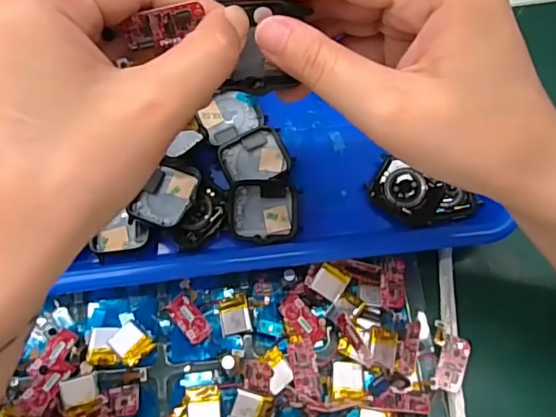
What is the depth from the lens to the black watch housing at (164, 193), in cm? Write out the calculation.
Edge pixels: (186, 170), (147, 225)
Actual size parallel to the image plane ≈ 4.0 cm
Apparent size = √((186 − 147)² + (225 − 170)²) = 67 px
Focal length ≈ 520 px
Distance = focal length × actual size / apparent size = 520 × 4.0 / 67 = 31.0 cm
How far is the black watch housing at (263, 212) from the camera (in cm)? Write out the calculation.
Edge pixels: (228, 212), (298, 212)
Actual size parallel to the image plane ≈ 4.3 cm
Apparent size = 298 − 228 = 70 px
Distance = focal length × actual size / apparent size = 520 × 4.3 / 70 = 31.9 cm
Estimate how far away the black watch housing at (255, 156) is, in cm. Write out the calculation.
Edge pixels: (225, 176), (285, 146)
Actual size parallel to the image plane ≈ 4.3 cm
Apparent size = √((285 − 225)² + (176 − 146)²) = 67 px
Distance = focal length × actual size / apparent size = 520 × 4.3 / 67 = 33.4 cm
